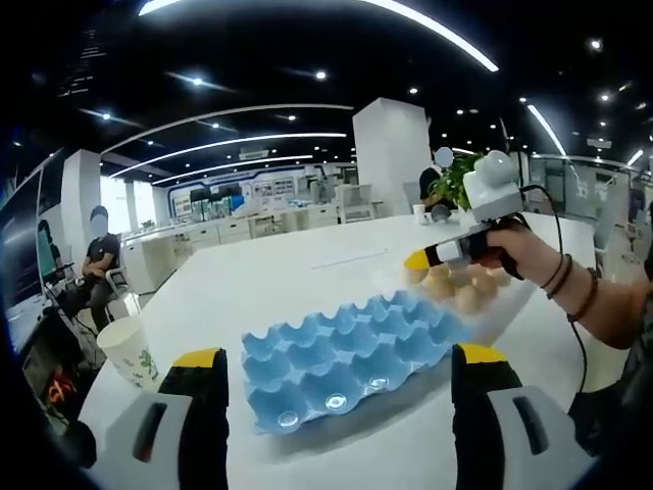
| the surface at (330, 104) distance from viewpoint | 3.703 metres. |
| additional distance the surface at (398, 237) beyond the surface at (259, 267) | 0.206 metres. |
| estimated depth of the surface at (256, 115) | 3.954 metres. |
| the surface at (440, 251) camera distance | 0.242 metres. |
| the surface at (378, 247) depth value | 0.692 metres. |
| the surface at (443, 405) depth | 0.144 metres. |
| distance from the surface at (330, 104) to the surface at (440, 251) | 4.535 metres. |
